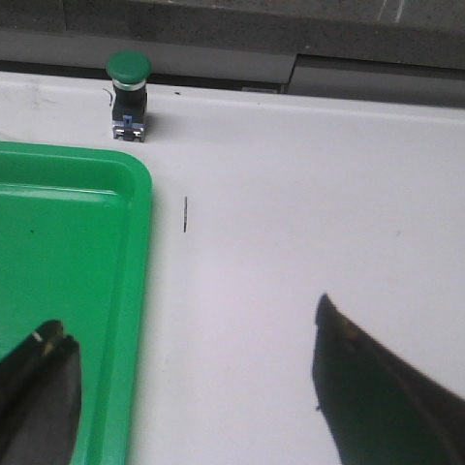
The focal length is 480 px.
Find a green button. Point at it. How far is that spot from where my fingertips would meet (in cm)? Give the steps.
Where the fingertips would meet: pixel (196, 352), depth ≈ 11.7 cm
Green button: pixel (127, 67), depth ≈ 40.2 cm
Forward = object depth - fingertip depth = 40.2 - 11.7 = 28.5 cm
Right of the fingertips ≈ -5.1 cm
Down from the fingertips ≈ -16.1 cm
Straight-line distance = sqrt(forward^2 + right^2 + down^2) = sqrt(28.5^2 + (-5.1)^2 + (-16.1)^2) = 33.1 cm
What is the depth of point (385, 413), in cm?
7.8
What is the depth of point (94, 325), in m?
0.346
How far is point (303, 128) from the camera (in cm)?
48.8
